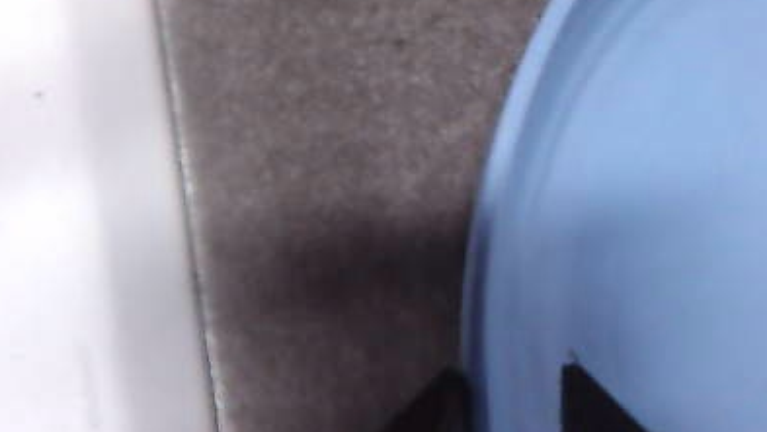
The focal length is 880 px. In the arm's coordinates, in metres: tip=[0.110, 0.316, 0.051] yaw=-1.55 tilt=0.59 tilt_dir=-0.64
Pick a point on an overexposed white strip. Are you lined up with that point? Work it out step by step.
Overexposed white strip: at (6, 153)
Where the gripper would land: (486, 387)
Offset right in the picture: about -0.067 m
Offset up in the picture: about 0.034 m
Picture right, in the arm's axes = (cos(yaw), sin(yaw)) = (cos(-1.55), sin(-1.55)) = (0.021, -1.000)
Picture up, in the arm's axes = (-sin(yaw), cos(yaw)) = (1.000, 0.021)
Move = offset right * picture right + offset up * picture up = -0.067 * (0.021, -1.000) + 0.034 * (1.000, 0.021) = (0.033, 0.068) m
New position = tip + move = (0.110, 0.316) + (0.033, 0.068) = (0.143, 0.384) m
Length of the move = sqrt(0.033^2 + 0.068^2) = 0.076 m
Lined up (within 0.02 m)? 0.076 >= 0.02, so no
